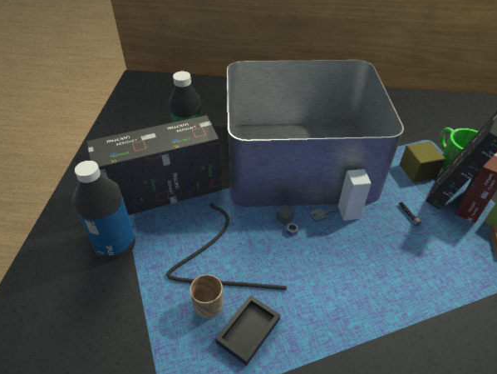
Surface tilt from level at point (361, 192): 90 deg
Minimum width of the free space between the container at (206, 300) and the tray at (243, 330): 24 millimetres
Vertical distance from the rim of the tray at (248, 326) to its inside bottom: 9 millimetres
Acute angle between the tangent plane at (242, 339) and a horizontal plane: 0 deg
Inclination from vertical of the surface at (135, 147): 90 deg
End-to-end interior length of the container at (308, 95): 277 millimetres
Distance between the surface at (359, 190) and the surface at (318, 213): 92 millimetres
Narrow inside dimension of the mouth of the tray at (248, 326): 41 millimetres
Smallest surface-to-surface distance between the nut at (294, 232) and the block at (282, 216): 5 millimetres
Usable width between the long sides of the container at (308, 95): 233 millimetres
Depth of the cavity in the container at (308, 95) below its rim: 151 millimetres
